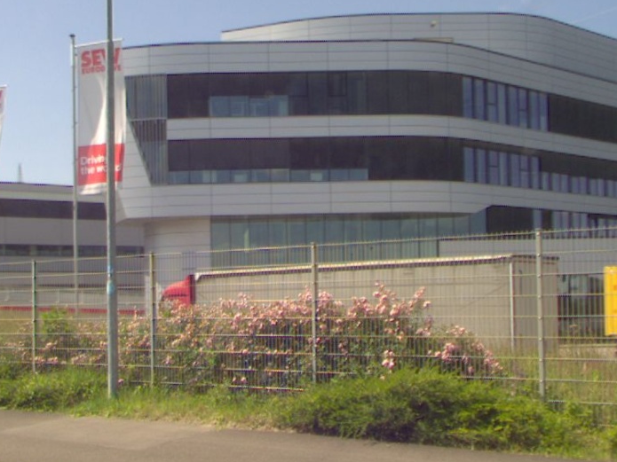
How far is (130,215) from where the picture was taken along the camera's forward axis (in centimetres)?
5466

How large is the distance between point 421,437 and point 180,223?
162ft

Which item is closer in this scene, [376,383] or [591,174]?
[376,383]

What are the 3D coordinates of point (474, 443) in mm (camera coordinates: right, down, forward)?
(1541, 1941, 8396)

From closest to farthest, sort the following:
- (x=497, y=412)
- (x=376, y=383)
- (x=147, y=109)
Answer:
(x=497, y=412) → (x=376, y=383) → (x=147, y=109)

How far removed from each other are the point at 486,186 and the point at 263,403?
167ft

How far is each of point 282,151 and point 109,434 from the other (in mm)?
47161

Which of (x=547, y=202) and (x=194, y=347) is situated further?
(x=547, y=202)

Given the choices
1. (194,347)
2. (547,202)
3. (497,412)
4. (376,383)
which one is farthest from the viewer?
(547,202)

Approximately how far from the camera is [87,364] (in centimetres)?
1163

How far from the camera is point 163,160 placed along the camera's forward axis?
54.8 metres

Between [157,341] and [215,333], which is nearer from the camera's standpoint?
[215,333]

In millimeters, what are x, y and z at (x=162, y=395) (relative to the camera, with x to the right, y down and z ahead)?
(-1860, 1996, 10753)

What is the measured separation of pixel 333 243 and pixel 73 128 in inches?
635

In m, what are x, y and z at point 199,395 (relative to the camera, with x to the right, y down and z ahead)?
(-1.37, 1.96, 10.62)

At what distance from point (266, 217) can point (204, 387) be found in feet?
155

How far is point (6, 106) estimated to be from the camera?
95.3 feet

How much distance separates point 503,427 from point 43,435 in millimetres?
4716

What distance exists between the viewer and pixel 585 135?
68505 mm

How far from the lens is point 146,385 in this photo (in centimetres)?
1116

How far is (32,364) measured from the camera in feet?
40.7

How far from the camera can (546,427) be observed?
328 inches

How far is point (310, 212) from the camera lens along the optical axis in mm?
55445
